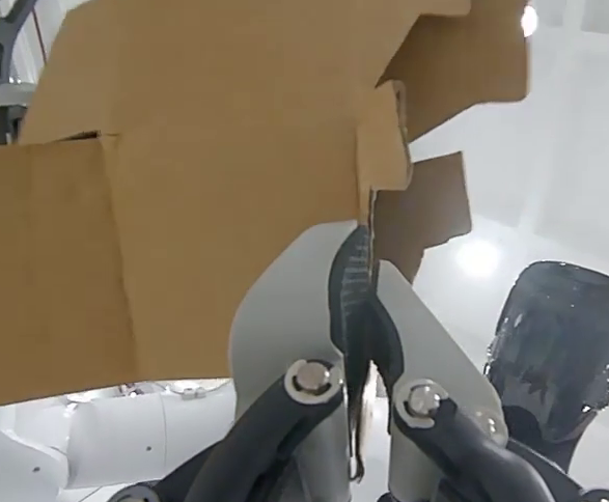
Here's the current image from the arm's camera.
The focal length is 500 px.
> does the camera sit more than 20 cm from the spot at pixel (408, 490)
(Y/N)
N
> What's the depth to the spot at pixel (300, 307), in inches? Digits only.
4.0
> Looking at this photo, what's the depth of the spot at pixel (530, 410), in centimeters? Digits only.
53.5
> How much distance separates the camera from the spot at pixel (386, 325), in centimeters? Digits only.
10.6
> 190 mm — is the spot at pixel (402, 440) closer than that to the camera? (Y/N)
Y
